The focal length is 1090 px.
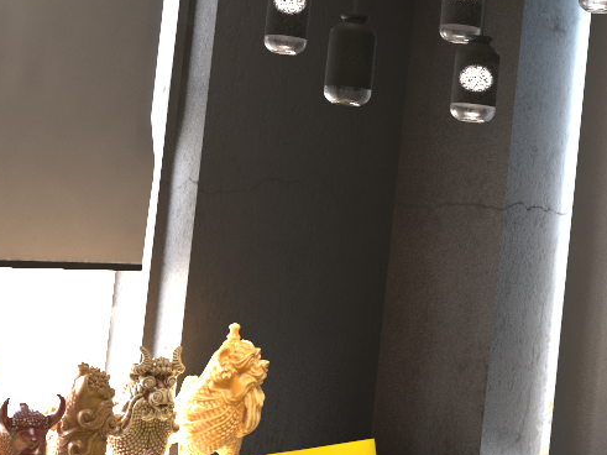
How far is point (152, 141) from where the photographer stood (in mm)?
4604

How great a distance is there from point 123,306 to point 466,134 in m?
1.68

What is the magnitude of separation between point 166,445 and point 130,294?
876 millimetres

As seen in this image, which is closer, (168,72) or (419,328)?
(168,72)

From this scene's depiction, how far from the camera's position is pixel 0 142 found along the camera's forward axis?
13.7 feet

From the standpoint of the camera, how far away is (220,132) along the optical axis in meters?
4.53

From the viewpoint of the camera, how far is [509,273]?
4717 millimetres

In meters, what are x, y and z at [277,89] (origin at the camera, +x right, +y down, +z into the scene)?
(-0.11, -0.59, 4.69)

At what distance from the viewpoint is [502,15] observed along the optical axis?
4.71 metres

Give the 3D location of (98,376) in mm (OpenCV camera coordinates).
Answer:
(-692, 501, 3816)

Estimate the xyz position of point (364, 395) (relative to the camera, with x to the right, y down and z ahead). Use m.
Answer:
(0.29, 0.78, 5.18)

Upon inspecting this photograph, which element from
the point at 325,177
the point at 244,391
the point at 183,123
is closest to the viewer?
the point at 244,391

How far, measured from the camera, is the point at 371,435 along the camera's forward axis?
17.2 feet

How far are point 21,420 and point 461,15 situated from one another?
190 cm

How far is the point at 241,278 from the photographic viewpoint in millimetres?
4672

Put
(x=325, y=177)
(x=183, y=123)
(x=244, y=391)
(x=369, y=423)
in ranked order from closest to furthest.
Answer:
1. (x=244, y=391)
2. (x=183, y=123)
3. (x=325, y=177)
4. (x=369, y=423)

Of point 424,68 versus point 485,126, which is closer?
point 485,126

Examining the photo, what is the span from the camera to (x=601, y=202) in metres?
4.77

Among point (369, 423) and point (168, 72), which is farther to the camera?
point (369, 423)

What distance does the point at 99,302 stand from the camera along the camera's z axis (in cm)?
484

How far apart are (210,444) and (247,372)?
0.95ft

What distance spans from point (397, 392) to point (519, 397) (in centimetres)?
59

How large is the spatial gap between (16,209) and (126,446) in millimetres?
999
